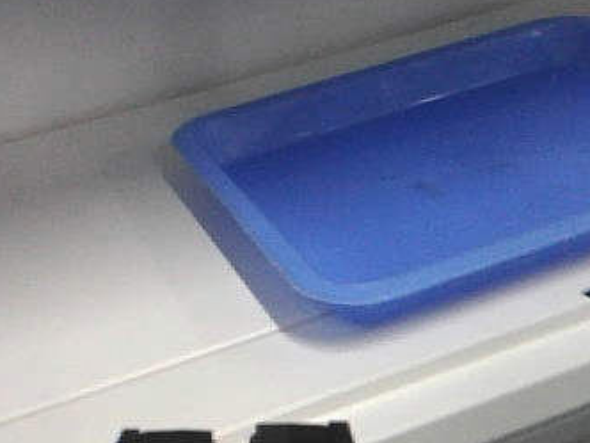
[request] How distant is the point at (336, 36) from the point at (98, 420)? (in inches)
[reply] About 18.7 in
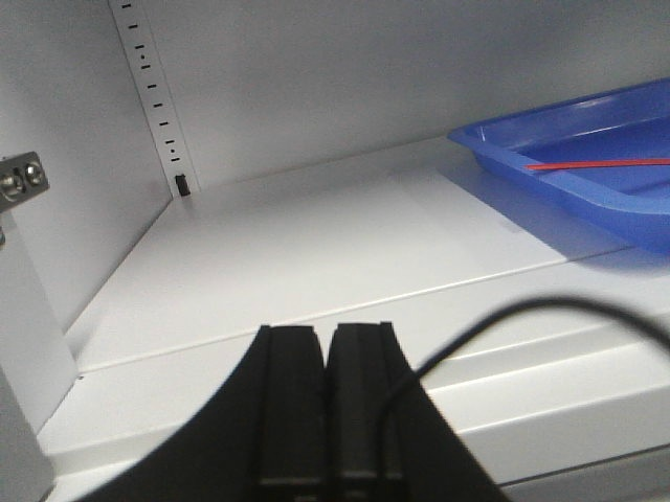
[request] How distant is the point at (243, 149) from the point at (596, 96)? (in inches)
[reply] About 13.3 in
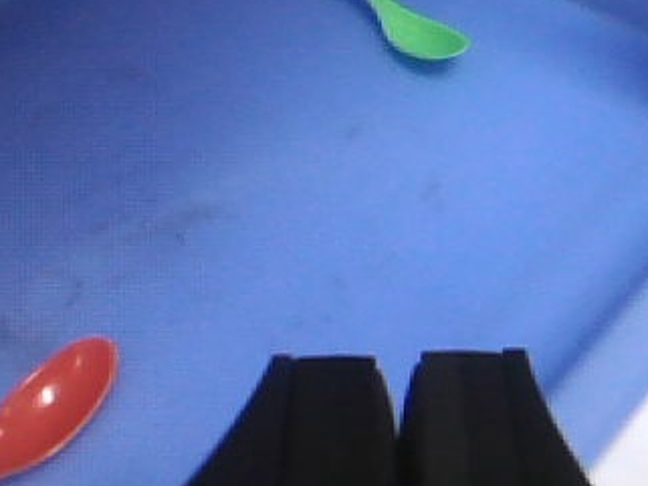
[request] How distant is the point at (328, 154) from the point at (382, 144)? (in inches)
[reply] About 0.6 in
